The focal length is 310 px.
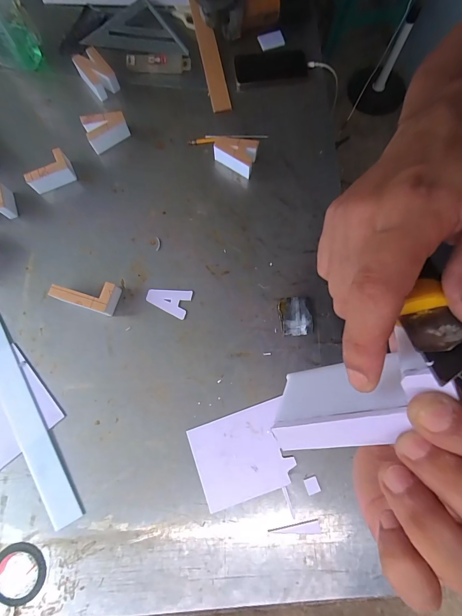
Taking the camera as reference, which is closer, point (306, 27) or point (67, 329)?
point (67, 329)

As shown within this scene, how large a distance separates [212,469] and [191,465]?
0.039 meters

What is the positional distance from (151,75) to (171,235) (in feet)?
1.305

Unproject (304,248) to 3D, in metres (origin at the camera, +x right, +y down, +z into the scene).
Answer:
(0.146, -0.120, 0.628)

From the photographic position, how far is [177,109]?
0.728 meters

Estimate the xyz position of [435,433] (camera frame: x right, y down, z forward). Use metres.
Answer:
(0.076, 0.046, 0.116)

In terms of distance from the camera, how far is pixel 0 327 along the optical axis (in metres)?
0.600

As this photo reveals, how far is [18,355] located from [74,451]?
207 mm

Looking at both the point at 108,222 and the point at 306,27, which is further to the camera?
the point at 306,27

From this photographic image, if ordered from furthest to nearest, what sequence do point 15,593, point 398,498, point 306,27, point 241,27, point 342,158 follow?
1. point 342,158
2. point 306,27
3. point 241,27
4. point 15,593
5. point 398,498

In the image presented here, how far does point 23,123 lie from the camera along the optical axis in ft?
2.616

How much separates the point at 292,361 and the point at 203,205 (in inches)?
14.37

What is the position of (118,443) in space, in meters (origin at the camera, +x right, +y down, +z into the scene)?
(-0.200, 0.242, 0.559)

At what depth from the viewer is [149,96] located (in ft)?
2.384

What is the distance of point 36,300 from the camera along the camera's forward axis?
24.32 inches

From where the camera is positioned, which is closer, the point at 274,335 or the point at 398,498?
the point at 398,498

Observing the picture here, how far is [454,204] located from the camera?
130 mm

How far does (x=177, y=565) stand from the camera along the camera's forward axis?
0.522m

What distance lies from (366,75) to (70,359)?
1914mm

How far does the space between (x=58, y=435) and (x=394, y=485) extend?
0.598m

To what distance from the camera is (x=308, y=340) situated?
0.593 meters

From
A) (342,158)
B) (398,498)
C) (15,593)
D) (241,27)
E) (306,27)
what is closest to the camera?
(398,498)

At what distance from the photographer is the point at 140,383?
580 millimetres
